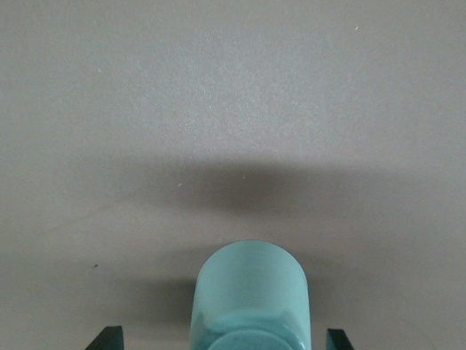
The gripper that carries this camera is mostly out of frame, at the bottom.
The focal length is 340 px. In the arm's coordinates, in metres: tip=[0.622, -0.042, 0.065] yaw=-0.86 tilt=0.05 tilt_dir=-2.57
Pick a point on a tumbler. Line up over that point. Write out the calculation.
Tumbler: at (248, 345)
Going straight down, the gripper lands at: (228, 337)
Gap right in the image ≈ 0.010 m
Gap up in the image ≈ 0.006 m (as if seen from straight overhead; perspective puts the point's pixel below the landing spot)
Image right, in the arm's axes = (cos(yaw), sin(yaw)) = (cos(-0.86), sin(-0.86)) = (0.652, -0.758)
Image up, in the arm's axes = (-sin(yaw), cos(yaw)) = (0.758, 0.652)
Move = gap right · image right + gap up · image up = 0.010 · (0.652, -0.758) + 0.006 · (0.758, 0.652) = (0.011, -0.004) m
New position = tip + move = (0.622, -0.042) + (0.011, -0.004) = (0.633, -0.046) m
Length of the move = √(0.011² + (-0.004)²) = 0.012 m
Lined up already (within 0.02 m)? 0.012 < 0.02, so yes
